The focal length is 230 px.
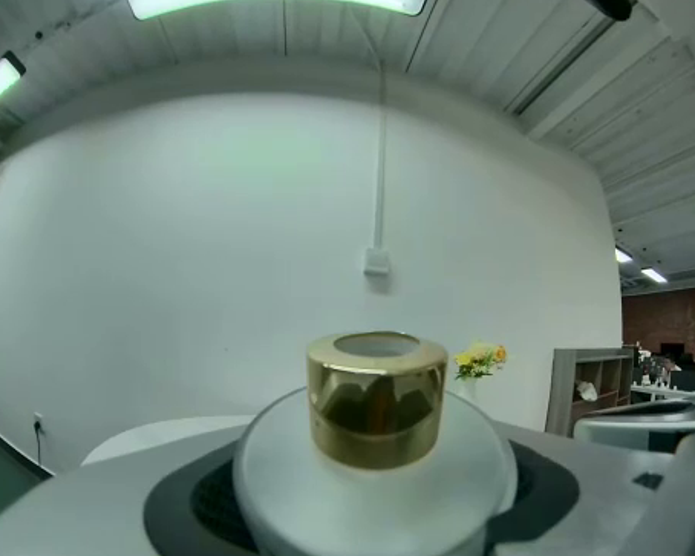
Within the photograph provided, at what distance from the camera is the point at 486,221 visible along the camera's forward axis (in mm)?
976

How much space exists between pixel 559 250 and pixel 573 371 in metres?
0.686

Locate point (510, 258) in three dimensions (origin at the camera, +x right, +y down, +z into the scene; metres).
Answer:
(0.774, -0.115, 0.957)

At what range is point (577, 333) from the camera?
37.25 inches

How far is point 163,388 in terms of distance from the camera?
67.7cm

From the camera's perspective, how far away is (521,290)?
93.4cm

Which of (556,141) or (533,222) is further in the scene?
(556,141)

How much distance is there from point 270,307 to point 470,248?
0.853 m

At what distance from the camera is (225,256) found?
802 mm

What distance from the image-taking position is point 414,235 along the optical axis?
90.8 cm

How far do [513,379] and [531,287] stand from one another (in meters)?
0.468

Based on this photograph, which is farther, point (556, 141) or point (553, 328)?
point (556, 141)

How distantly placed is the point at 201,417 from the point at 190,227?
2.295ft

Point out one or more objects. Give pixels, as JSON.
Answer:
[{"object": "bottle", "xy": [375, 530]}, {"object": "gold cap", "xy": [375, 399]}, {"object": "table", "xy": [156, 438]}]

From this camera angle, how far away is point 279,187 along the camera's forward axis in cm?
87.9

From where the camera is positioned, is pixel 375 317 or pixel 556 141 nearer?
pixel 375 317

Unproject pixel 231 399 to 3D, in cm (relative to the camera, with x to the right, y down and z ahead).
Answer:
(-41.5, 41.1, 70.4)

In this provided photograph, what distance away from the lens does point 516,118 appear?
1204 mm
